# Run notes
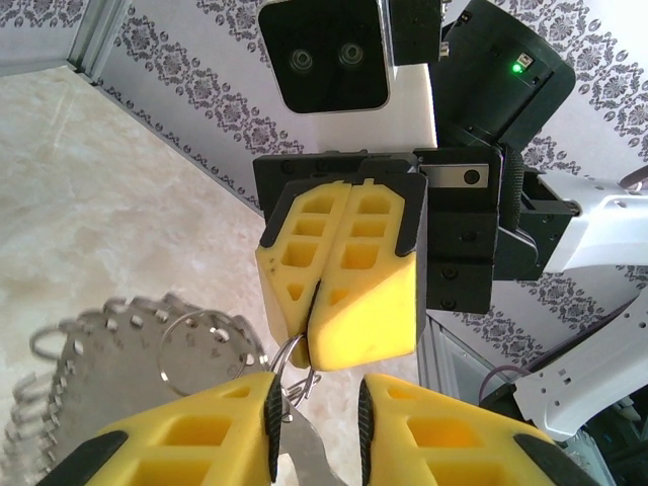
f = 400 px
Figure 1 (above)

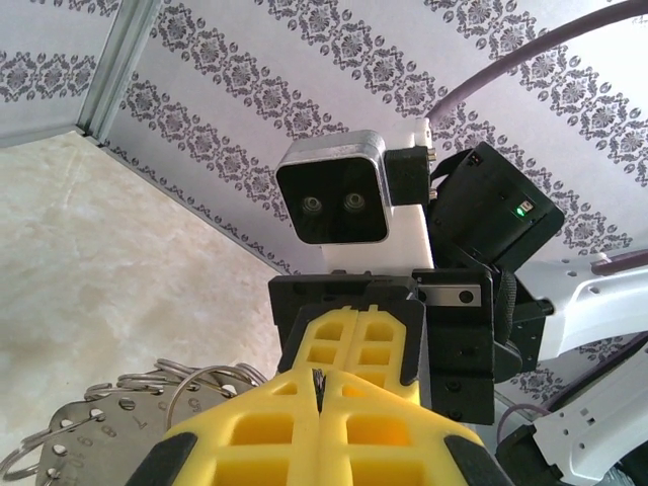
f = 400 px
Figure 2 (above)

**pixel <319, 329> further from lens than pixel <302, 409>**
Yes

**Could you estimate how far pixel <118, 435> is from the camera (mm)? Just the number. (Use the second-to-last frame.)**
63

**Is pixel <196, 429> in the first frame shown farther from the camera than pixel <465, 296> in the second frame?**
No

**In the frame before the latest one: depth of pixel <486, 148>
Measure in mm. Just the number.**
154

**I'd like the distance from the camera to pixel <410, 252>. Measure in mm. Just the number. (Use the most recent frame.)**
178

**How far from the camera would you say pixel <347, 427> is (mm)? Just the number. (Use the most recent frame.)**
70

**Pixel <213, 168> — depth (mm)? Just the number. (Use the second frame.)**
702

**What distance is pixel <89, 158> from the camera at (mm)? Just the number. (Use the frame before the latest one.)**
483

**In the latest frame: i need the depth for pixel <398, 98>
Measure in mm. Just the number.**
610

